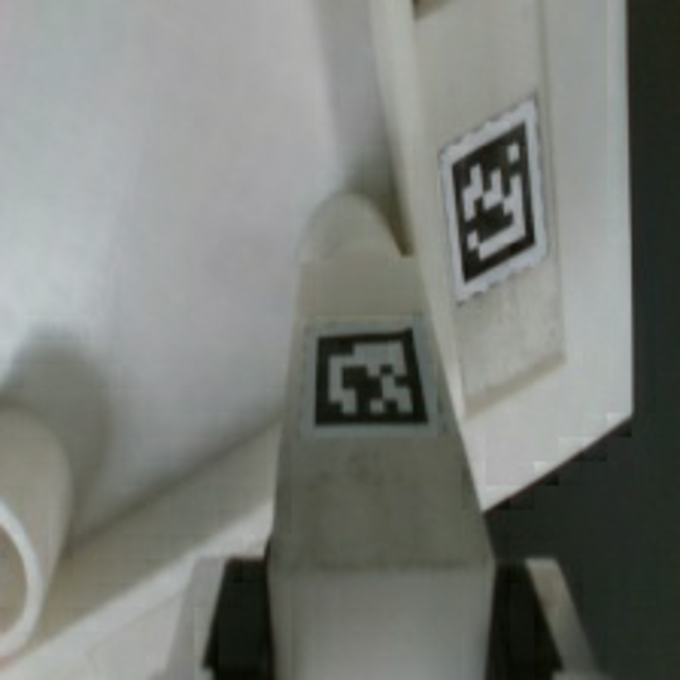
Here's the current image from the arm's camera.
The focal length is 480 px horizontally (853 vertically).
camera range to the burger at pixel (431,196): No burger visible
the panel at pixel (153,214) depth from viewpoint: 14.3 cm
